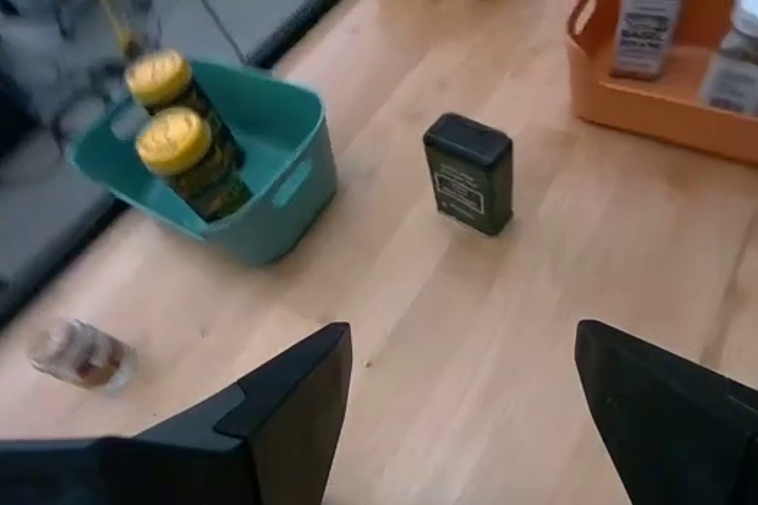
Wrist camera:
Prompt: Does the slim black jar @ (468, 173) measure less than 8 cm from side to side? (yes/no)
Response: Yes.

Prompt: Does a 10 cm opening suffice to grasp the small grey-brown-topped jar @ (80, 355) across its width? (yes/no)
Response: Yes.

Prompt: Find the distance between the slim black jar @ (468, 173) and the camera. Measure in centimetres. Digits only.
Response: 31.9

